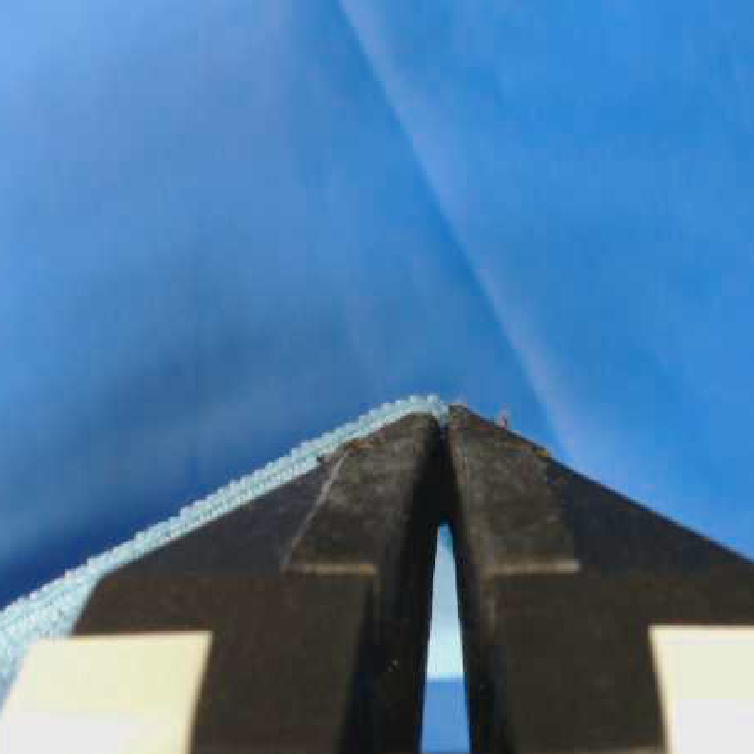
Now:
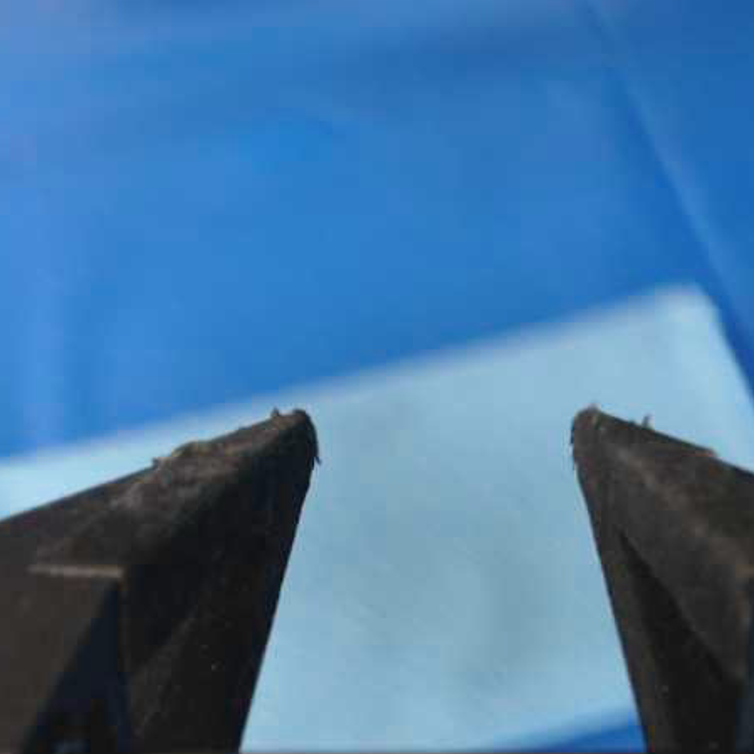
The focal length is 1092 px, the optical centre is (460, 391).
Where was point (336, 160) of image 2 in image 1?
out of view
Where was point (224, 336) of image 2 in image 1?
out of view
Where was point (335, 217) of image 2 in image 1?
out of view
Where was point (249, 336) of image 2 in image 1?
out of view
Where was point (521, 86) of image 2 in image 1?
out of view
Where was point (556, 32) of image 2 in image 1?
out of view
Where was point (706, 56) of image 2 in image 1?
out of view
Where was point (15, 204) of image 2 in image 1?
out of view
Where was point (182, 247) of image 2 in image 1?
out of view
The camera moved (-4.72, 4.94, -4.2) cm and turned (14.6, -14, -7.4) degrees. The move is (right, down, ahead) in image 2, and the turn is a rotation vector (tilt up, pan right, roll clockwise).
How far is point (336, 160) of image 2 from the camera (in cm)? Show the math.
Same point in image 1: out of view, so can't triangulate
Estimated depth ~ 49.4 cm
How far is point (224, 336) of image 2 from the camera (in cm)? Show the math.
Same point in image 1: out of view, so can't triangulate
Estimated depth ~ 43.9 cm
